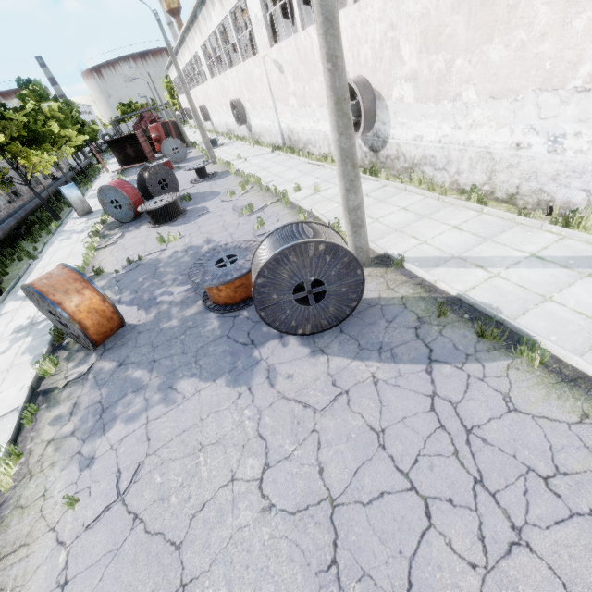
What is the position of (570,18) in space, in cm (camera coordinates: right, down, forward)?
(503, -510, 543)

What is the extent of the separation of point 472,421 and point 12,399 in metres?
9.30

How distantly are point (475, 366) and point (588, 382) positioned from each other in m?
1.32

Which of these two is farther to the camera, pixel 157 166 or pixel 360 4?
pixel 157 166

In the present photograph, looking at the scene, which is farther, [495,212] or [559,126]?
[495,212]

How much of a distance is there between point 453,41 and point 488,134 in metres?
2.46

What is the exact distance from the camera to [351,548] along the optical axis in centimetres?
331

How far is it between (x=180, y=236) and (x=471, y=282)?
10.7 m

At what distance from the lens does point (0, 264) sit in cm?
1488

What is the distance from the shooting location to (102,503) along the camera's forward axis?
437 cm

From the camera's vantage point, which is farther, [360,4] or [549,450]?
[360,4]

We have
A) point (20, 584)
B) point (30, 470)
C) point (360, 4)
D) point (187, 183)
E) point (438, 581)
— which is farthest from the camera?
point (187, 183)

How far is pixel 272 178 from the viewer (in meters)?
15.8

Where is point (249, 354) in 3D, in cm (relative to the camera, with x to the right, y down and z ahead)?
(-95, 120, 605)

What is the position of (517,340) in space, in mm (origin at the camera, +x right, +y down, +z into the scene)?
(3584, 726, 4789)

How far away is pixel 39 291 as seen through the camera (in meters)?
6.22

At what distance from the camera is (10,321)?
10.1 metres

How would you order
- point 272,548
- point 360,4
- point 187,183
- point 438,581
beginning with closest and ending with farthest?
point 438,581, point 272,548, point 360,4, point 187,183

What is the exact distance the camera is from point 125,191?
49.3 feet

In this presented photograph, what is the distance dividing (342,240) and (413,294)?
203 cm

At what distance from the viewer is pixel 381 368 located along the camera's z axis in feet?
16.5

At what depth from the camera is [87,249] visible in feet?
42.4

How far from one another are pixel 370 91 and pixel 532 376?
10.7 meters
